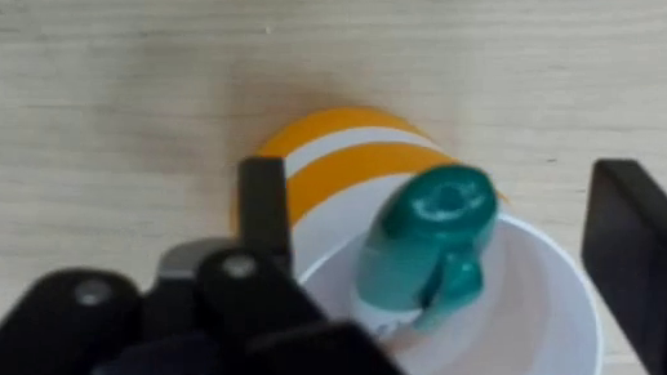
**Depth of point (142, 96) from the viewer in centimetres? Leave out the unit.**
24.7

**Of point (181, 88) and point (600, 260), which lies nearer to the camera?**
point (600, 260)

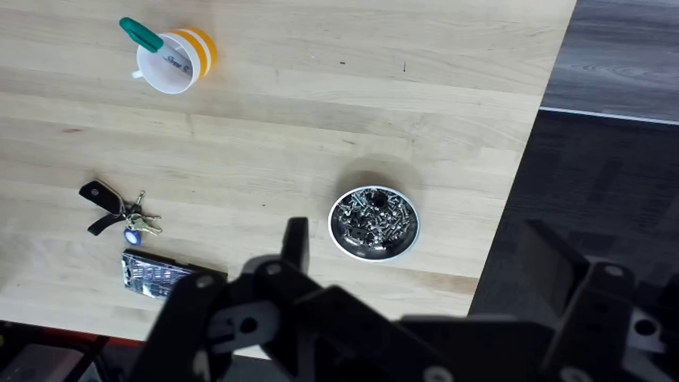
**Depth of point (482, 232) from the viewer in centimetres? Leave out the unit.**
66.3

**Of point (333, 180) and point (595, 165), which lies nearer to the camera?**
point (333, 180)

